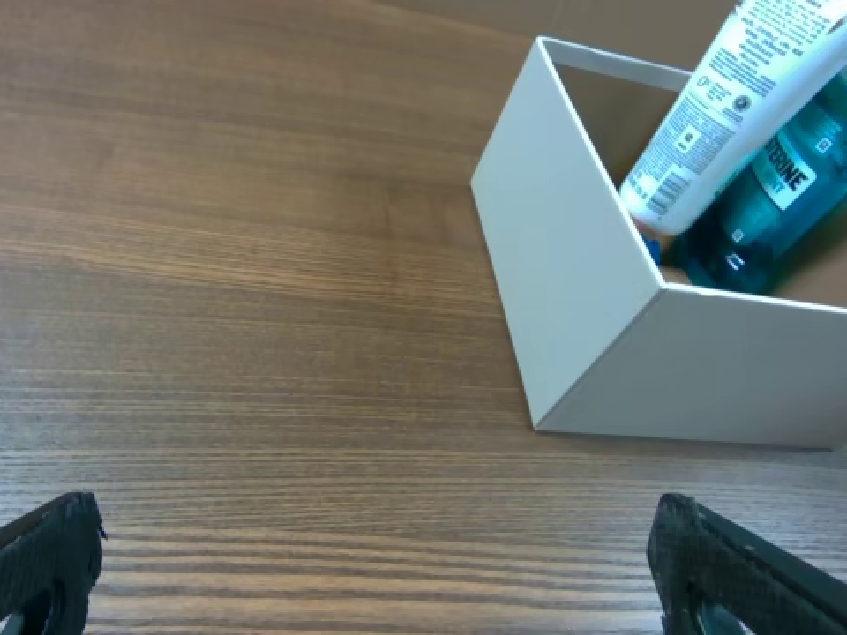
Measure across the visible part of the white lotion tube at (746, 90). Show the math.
Physical size ~ 5.4 cm
Edges: (708, 53), (783, 125)
Size in the image = sqrt((783 - 708)**2 + (125 - 53)**2) = 104 px
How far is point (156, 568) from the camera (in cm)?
19.6
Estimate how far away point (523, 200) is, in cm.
29.9
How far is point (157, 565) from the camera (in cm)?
19.7
